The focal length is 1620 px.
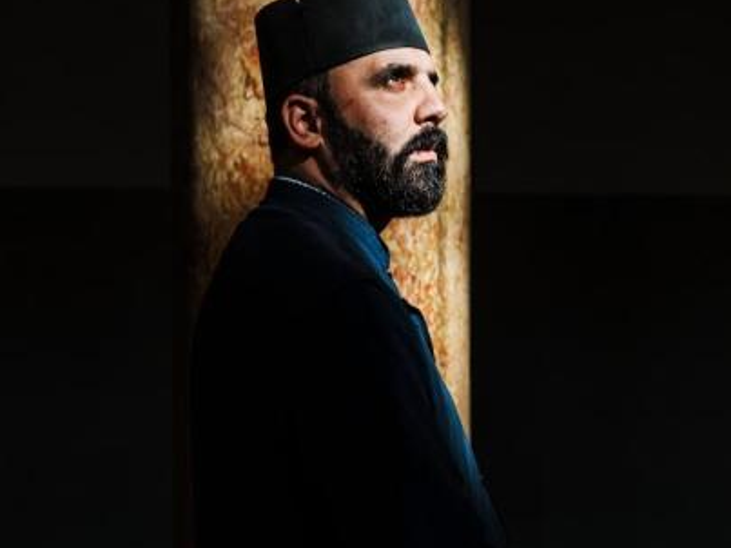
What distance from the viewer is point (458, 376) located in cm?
316

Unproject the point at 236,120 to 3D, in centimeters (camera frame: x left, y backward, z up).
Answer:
(25, -316, 30)

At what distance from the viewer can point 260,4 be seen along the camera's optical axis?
312 centimetres

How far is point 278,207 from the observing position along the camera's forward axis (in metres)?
1.91

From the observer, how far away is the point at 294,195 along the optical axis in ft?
6.31

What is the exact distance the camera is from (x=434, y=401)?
1.74 m

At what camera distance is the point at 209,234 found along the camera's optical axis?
127 inches

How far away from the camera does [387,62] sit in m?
1.93

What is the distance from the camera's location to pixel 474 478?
70.2 inches

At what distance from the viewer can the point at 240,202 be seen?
125 inches

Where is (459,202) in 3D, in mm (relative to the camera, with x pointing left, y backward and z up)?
(-184, -3164, 139)
